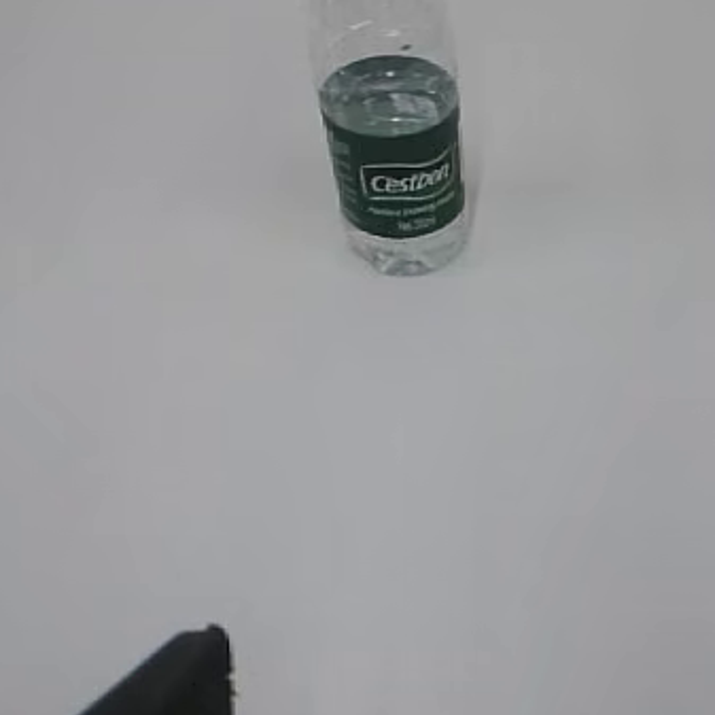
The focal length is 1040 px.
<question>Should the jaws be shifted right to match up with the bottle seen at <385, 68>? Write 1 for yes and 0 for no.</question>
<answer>0</answer>
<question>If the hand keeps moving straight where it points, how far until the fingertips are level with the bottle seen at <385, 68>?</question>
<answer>Looking down the gripper's axis, the fingertips are behind the bottle seen at <385, 68> by 332 mm.</answer>
